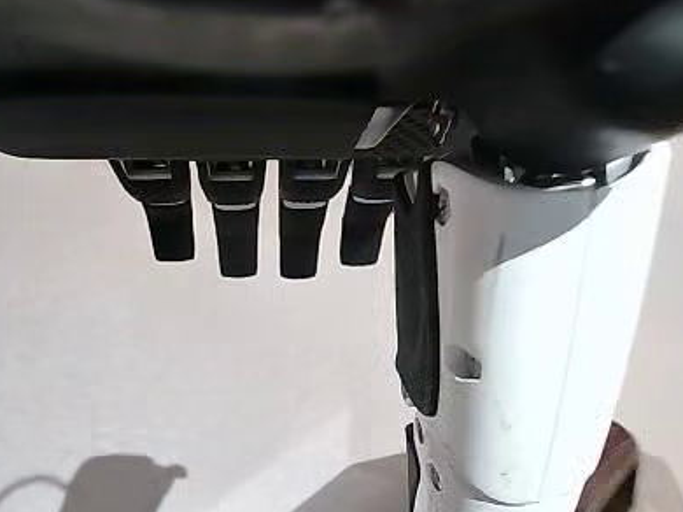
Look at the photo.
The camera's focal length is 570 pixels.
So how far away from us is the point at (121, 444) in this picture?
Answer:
About 0.637 m
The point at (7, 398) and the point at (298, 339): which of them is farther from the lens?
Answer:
The point at (298, 339)
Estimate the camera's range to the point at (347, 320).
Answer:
About 0.872 m
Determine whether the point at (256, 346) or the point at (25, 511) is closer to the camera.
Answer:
The point at (25, 511)
